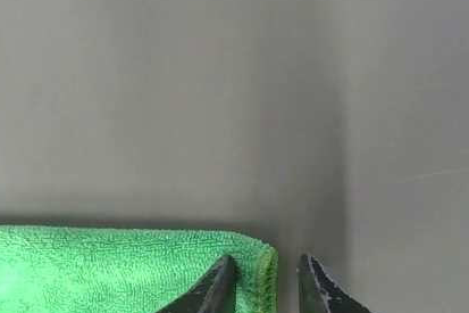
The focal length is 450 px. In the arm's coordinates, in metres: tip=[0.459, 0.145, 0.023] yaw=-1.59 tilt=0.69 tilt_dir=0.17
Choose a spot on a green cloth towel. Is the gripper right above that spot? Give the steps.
Green cloth towel: pixel (67, 289)
Going straight down, the gripper lands at: (267, 265)
Gap right in the image ≈ -0.072 m
Gap up in the image ≈ -0.012 m
Image right, in the arm's axes = (cos(yaw), sin(yaw)) = (cos(-1.59), sin(-1.59)) = (-0.019, -1.000)
Image up, in the arm's axes = (-sin(yaw), cos(yaw)) = (1.000, -0.019)
Move = gap right × image right + gap up × image up = -0.072 × (-0.019, -1.000) + (-0.012) × (1.000, -0.019) = (-0.011, 0.072) m
Goal = tip + move = (0.459, 0.145) + (-0.011, 0.072) = (0.448, 0.217) m
Length of the move = √((-0.011)² + 0.072²) = 0.073 m
Lined up (within 0.02 m)? 0.073 ≥ 0.02, so no
